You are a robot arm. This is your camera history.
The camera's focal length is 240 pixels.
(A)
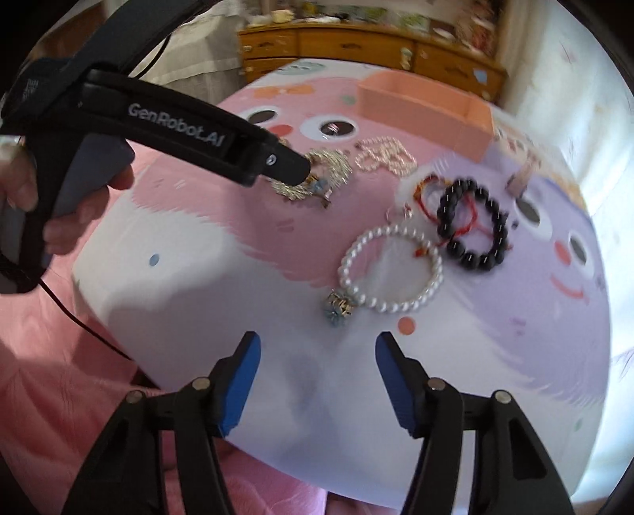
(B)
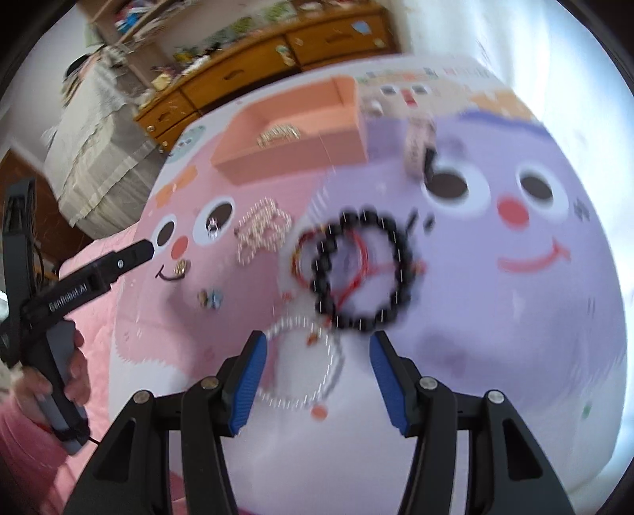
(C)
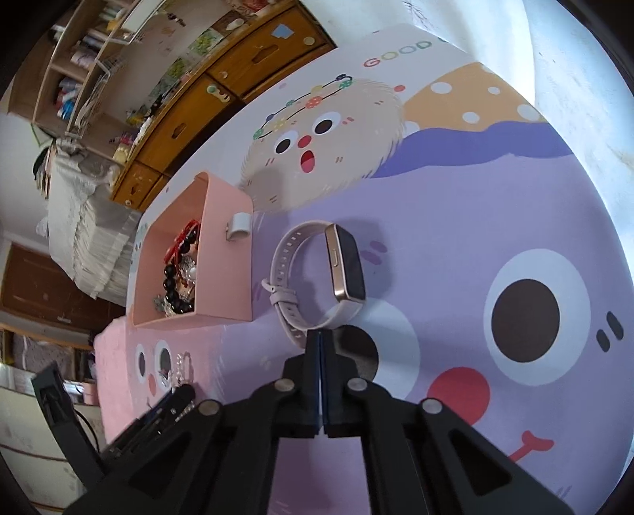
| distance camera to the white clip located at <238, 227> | 162 mm |
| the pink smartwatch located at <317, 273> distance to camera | 154 mm |
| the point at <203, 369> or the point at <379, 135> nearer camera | the point at <379, 135> |
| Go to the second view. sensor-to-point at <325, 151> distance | 210 mm |
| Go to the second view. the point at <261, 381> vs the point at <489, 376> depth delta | 54 mm |
